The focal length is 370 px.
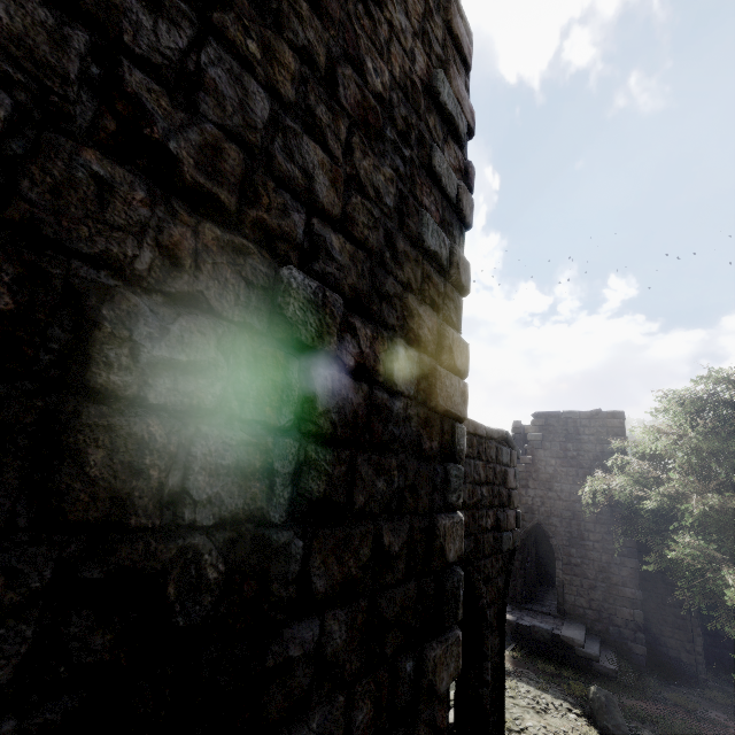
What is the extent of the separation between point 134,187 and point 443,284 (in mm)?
2587

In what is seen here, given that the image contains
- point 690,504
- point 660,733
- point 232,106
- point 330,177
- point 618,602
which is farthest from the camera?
point 618,602

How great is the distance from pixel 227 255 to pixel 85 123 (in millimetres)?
597

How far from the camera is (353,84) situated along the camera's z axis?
97.8 inches

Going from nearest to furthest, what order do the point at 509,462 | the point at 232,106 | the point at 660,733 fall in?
the point at 232,106 → the point at 509,462 → the point at 660,733

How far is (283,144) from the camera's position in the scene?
192cm

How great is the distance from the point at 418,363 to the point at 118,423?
6.82 ft

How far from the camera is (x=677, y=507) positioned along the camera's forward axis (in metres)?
11.1

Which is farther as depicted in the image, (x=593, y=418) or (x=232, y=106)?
(x=593, y=418)

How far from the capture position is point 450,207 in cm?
369

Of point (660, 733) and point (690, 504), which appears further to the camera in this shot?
point (660, 733)

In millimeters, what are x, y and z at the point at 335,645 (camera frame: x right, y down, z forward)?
(-165, 1455, 1920)

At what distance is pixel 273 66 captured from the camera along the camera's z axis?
1915mm

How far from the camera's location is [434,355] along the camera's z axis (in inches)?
123

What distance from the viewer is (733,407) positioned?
457 inches

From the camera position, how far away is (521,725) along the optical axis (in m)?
9.87

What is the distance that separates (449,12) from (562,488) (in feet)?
65.2

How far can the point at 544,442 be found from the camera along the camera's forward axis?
773 inches

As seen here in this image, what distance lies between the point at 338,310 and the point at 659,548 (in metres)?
14.5

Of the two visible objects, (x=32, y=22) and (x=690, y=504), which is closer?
(x=32, y=22)

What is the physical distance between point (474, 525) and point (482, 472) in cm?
96

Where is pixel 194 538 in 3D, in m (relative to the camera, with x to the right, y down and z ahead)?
(-0.65, 0.64, 1.38)

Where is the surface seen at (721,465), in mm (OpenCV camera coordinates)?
(11260, 3121, 11680)
